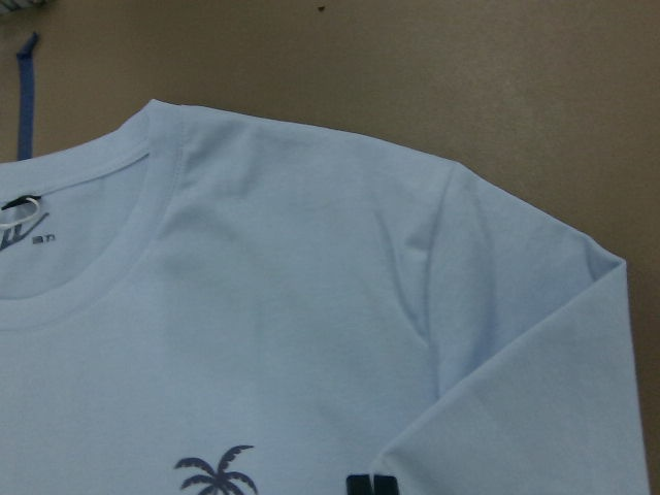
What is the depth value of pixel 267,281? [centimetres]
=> Somewhere near 23.2 cm.
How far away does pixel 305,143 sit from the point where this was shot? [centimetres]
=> That's 24.3 cm.
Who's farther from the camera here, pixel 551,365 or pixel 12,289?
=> Probably pixel 12,289.
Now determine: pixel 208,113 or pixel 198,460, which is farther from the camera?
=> Farther: pixel 208,113
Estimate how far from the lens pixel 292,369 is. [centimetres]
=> Close to 22.1 cm.
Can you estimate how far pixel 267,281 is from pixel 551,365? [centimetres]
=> Roughly 12.9 cm.
